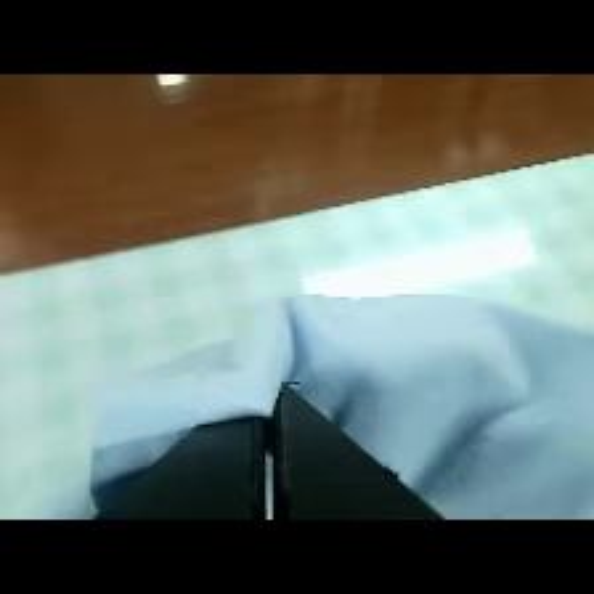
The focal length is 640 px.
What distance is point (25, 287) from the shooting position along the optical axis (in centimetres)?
82.5

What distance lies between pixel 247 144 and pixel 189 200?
152mm

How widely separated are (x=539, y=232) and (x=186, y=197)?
1.703ft

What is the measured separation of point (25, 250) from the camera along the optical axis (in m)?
0.856

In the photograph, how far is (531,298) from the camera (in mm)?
853

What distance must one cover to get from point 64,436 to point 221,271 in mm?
294

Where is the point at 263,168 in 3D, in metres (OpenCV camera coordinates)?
(-0.019, -0.214, 0.979)

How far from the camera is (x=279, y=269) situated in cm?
86.6

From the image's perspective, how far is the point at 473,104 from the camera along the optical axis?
43.38 inches

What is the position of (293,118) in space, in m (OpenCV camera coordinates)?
(0.027, -0.314, 1.054)

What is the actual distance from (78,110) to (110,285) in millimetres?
380

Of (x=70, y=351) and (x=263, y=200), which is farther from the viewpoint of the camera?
(x=263, y=200)

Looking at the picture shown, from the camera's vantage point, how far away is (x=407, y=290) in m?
0.852

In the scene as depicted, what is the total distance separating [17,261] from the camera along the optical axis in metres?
0.844

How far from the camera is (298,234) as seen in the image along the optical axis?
909 millimetres

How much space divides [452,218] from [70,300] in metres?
0.553

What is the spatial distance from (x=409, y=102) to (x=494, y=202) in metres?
0.254

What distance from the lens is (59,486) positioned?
66.3cm

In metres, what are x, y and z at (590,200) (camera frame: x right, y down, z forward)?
(0.483, -0.165, 0.981)

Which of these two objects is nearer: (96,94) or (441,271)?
(441,271)
